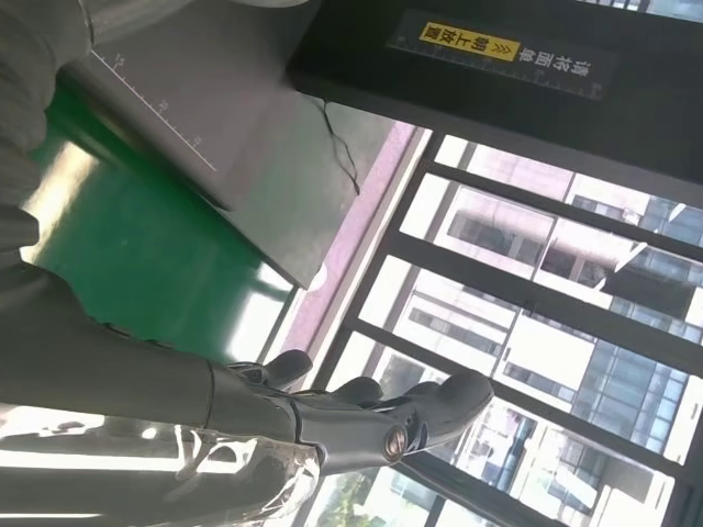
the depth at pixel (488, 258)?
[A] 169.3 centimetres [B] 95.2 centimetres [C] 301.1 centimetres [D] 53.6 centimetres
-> C
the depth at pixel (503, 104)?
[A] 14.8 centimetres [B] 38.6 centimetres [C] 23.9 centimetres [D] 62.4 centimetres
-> B
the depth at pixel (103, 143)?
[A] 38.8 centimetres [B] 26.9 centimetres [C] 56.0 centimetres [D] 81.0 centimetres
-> A
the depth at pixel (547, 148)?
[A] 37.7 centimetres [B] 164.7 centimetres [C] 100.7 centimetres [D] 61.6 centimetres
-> A
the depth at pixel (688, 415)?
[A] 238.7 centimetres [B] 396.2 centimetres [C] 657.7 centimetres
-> A
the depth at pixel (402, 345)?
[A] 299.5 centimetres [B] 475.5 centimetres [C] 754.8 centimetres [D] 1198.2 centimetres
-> A
